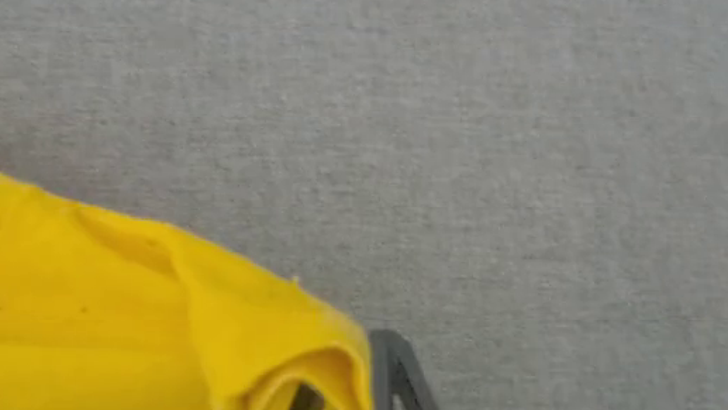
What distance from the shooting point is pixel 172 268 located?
0.382 ft

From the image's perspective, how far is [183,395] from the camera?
0.369 feet

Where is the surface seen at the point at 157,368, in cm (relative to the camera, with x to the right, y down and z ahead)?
(-3.4, 2.7, 11.1)

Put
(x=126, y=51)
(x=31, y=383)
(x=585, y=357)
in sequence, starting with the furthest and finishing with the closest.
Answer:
1. (x=126, y=51)
2. (x=585, y=357)
3. (x=31, y=383)

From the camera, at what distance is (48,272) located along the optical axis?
12.1 cm

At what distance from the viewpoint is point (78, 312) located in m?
0.120

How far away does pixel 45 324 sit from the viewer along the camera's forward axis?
0.121 m

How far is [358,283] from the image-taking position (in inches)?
6.35

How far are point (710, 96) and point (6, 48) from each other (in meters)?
0.188

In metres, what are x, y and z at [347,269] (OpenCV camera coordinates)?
(-0.004, 0.015, 0.162)

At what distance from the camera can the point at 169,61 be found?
0.594 feet

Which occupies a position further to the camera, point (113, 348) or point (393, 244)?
point (393, 244)

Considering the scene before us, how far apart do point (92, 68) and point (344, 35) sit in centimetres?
6.5

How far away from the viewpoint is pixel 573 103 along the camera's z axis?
0.622ft

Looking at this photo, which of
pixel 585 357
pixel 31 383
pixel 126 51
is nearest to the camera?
pixel 31 383

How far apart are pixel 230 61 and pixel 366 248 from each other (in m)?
0.062

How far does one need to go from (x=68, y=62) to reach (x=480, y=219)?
11.0 centimetres

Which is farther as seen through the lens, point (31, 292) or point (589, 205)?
point (589, 205)

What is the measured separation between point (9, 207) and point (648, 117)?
15.7cm

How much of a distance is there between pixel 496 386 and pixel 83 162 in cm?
11.0

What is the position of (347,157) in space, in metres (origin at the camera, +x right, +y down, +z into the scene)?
(-0.005, -0.012, 0.174)

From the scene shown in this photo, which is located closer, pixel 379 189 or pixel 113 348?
pixel 113 348

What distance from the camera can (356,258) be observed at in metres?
0.164
